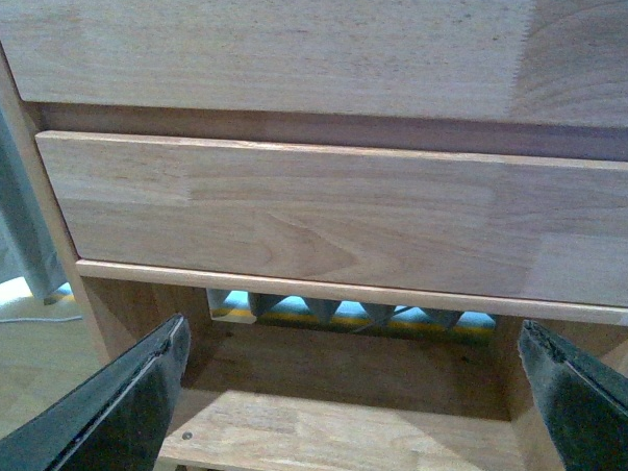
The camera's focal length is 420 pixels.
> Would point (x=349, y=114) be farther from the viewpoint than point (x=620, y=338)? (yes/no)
No
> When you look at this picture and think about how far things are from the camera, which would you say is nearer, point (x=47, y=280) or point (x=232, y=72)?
Point (x=232, y=72)
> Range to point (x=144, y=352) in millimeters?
83 mm
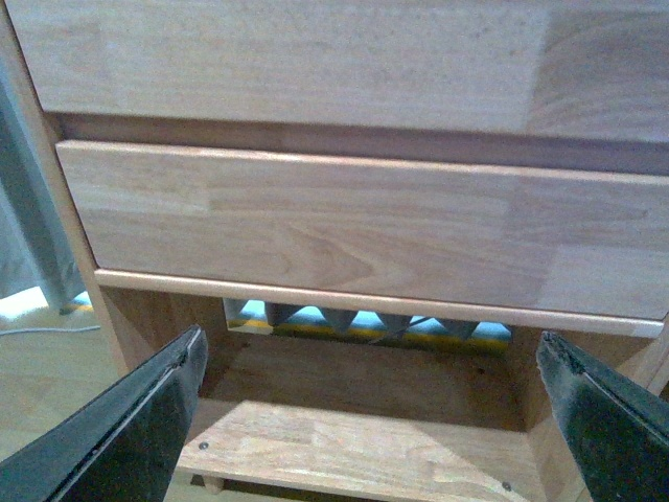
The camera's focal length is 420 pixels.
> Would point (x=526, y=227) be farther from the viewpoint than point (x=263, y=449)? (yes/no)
No
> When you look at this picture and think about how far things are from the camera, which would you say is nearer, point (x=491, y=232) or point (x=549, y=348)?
Point (x=549, y=348)
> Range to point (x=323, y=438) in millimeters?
668 mm
